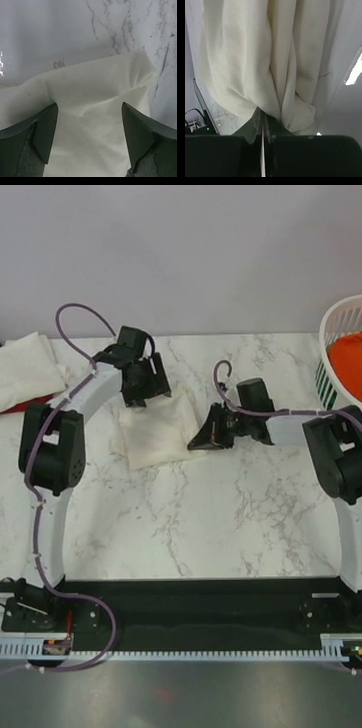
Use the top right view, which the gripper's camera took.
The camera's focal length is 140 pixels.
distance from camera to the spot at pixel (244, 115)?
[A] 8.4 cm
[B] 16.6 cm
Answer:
B
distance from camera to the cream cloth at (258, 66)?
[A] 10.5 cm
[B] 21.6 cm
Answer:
A
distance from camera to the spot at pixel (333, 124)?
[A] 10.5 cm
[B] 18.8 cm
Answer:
A
